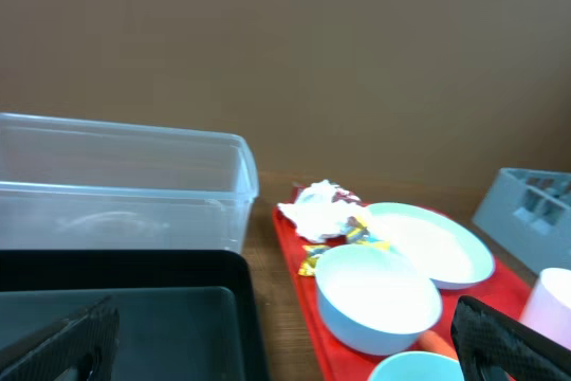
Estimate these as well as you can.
Which is closer to the gripper's jaws: the red tray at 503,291, or the white tissue?
Answer: the white tissue
Teleop check — nudging the hand 10 centimeters forward, would it still be short of the bowl at 379,302? (Y/N)
Answer: Y
In this picture, the bowl at 379,302 is left of the gripper or right?
Answer: right
